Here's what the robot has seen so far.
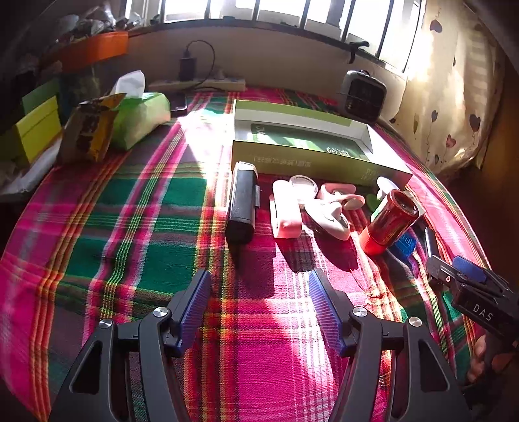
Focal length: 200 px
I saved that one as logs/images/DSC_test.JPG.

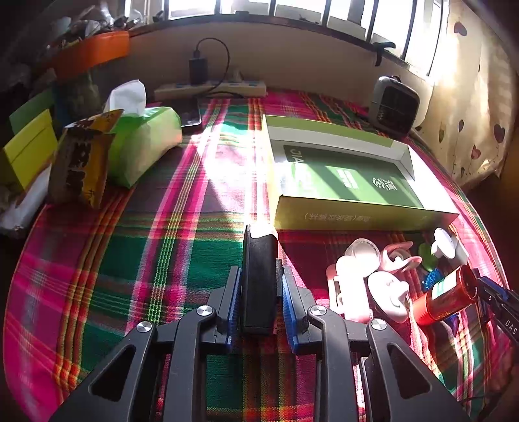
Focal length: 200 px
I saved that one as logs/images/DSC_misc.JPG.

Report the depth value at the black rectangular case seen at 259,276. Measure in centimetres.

10.3 cm

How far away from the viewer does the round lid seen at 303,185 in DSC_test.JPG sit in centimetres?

17.5 cm

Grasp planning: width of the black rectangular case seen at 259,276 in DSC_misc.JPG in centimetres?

1.9 cm

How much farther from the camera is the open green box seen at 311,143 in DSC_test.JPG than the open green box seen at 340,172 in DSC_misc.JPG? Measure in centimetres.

5.2 cm

